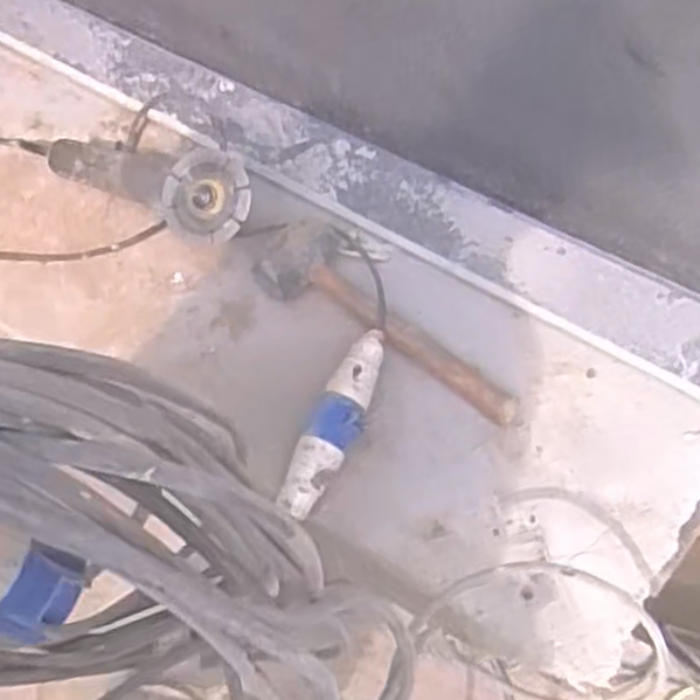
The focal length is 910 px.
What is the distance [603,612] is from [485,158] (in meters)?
0.52

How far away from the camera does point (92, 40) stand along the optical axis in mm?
1188

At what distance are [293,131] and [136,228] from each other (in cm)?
22.3

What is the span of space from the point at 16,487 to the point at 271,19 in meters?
0.92

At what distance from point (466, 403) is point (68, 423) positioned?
666 mm

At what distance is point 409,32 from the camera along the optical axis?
994 millimetres

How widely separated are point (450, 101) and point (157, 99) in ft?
1.29

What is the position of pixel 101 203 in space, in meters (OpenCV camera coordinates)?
(-0.299, -0.176, 1.097)

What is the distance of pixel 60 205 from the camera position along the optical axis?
3.635 ft

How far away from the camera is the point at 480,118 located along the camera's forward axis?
3.344ft

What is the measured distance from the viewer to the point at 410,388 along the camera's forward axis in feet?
3.18

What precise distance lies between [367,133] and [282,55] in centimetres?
14.6

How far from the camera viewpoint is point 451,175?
1096 mm

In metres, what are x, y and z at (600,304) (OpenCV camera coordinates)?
(0.275, -0.050, 0.987)

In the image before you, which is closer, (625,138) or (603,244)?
(625,138)

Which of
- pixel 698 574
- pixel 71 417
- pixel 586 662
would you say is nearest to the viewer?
pixel 71 417

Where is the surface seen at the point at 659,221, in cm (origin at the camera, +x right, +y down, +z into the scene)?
(33.7, -14.0, 97.3)

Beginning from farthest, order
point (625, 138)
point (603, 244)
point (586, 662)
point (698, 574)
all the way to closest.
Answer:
point (698, 574), point (603, 244), point (625, 138), point (586, 662)

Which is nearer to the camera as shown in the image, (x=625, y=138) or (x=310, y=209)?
(x=625, y=138)

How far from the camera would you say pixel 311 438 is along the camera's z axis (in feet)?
2.95

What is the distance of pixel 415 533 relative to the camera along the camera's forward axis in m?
0.89

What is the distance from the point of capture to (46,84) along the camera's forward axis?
3.996 ft

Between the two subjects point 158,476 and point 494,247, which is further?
point 494,247
